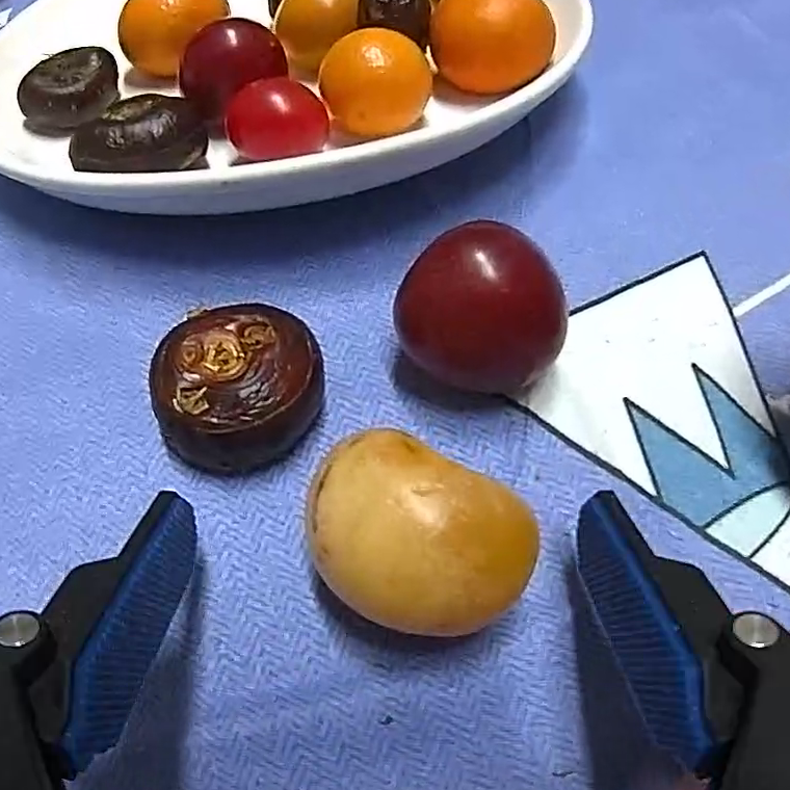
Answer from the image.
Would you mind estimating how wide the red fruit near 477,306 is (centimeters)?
3.7
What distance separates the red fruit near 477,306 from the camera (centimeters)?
13.0
